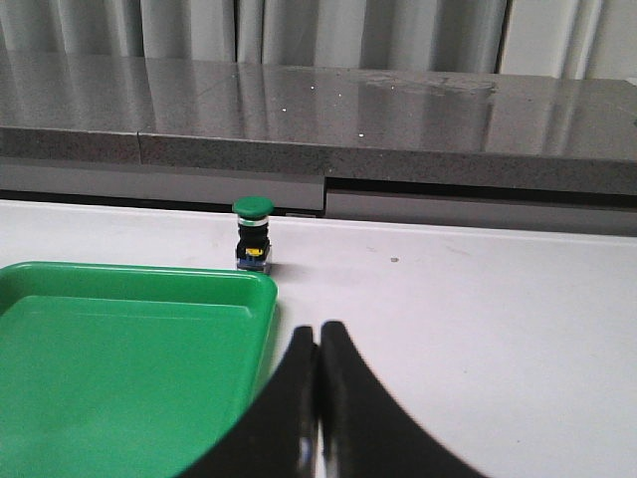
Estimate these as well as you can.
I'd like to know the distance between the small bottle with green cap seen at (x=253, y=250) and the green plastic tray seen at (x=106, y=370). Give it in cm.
16.1 cm
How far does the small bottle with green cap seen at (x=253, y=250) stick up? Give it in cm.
7.8 cm
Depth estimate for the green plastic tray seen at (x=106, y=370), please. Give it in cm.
37.4 cm
